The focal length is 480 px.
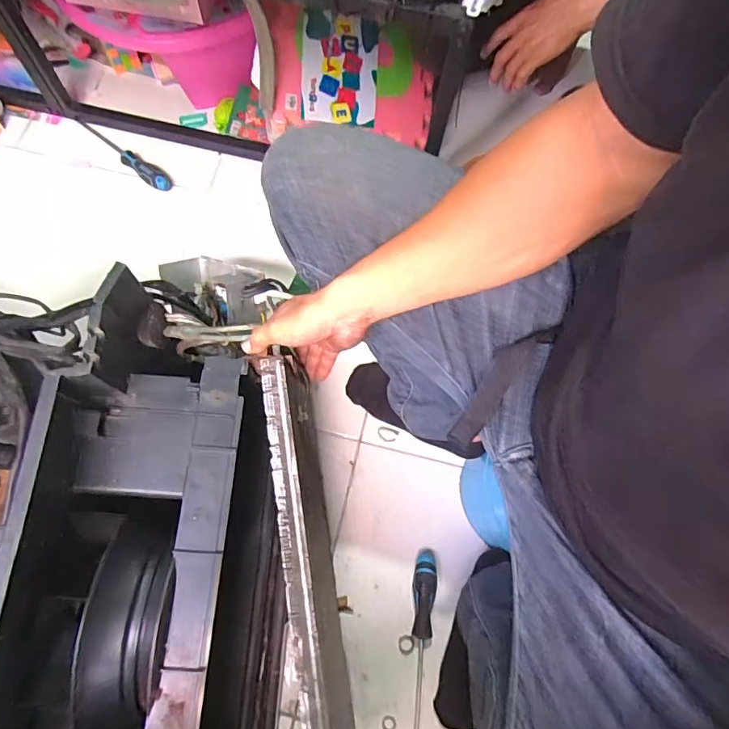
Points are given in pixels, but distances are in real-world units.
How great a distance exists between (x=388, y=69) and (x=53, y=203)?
672 mm

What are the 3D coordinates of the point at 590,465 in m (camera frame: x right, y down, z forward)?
(0.156, 0.070, 0.338)

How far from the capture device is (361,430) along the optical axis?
0.780 m

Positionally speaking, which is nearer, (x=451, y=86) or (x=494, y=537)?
(x=494, y=537)

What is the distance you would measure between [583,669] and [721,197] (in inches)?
13.82

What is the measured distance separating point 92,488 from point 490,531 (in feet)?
1.867

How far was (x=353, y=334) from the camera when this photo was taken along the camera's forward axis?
475mm

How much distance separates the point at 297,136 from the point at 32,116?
2.660 feet

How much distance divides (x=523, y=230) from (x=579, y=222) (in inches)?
1.52

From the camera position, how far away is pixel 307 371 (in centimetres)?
58.0

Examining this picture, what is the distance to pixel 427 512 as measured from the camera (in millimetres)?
755

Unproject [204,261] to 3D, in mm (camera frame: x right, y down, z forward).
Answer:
(-251, -160, 732)

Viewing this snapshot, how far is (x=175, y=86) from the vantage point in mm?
982

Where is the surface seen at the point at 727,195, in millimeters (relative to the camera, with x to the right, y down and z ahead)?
(138, -64, 191)

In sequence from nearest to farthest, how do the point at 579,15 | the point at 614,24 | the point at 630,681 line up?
the point at 614,24
the point at 630,681
the point at 579,15

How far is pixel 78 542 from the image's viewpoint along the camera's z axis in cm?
49.3

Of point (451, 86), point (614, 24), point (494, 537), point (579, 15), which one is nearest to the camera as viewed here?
point (614, 24)

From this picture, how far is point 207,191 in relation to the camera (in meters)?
0.930

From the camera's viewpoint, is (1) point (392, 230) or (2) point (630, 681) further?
(1) point (392, 230)

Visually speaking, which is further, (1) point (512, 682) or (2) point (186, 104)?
(2) point (186, 104)

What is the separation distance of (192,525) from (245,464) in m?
0.262

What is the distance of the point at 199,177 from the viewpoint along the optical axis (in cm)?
92.5

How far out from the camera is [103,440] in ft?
1.551
